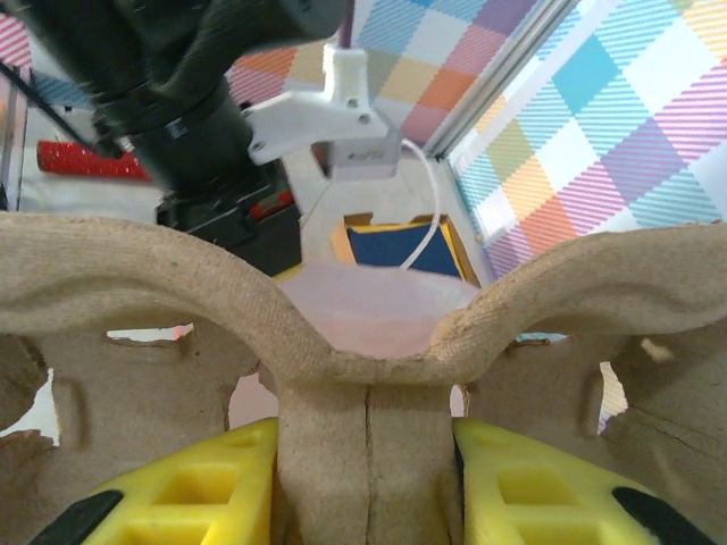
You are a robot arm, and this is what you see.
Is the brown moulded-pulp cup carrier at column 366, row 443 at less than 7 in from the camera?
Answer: yes
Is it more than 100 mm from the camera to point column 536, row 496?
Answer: no
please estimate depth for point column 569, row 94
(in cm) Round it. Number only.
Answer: 72
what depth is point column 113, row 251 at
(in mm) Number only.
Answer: 64
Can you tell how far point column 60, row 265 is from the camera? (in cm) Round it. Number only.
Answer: 7
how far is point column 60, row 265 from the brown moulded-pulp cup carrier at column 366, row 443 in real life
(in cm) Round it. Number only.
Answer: 5
